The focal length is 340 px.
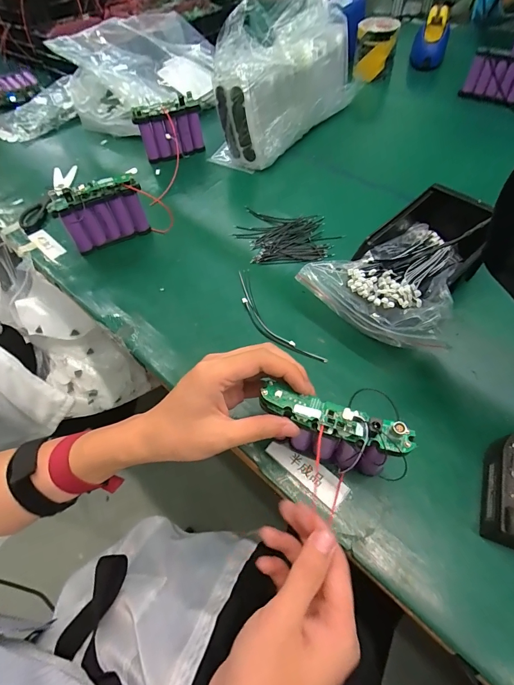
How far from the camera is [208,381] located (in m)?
0.263

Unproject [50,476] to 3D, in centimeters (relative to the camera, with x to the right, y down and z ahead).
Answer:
(-17.6, 11.3, 29.3)

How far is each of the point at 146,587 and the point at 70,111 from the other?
981 millimetres

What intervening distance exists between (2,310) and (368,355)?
54.7 centimetres

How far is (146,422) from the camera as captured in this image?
28.0 centimetres

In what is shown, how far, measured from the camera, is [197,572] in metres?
0.420

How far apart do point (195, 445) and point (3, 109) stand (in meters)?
1.094

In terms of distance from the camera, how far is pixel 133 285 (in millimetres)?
484

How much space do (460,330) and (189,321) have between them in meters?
0.328

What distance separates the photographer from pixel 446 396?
368 millimetres

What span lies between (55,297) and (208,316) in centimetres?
33.2

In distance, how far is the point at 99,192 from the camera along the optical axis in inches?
18.73

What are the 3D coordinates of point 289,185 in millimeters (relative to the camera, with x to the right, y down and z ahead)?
(60, -290, 636)

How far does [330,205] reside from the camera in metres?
0.649

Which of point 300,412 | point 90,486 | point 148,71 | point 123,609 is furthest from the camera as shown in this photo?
point 148,71

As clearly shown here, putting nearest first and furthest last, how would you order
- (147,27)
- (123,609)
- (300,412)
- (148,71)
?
(300,412) < (123,609) < (148,71) < (147,27)

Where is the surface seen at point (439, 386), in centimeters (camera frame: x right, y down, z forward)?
(19.8, 4.8, 37.4)

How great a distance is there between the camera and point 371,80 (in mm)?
806

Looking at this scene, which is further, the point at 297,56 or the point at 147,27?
the point at 147,27

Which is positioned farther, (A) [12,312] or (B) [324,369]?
(A) [12,312]

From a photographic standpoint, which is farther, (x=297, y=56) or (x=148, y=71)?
(x=148, y=71)

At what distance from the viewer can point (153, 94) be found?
67.0 cm

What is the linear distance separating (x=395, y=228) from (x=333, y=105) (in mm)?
405
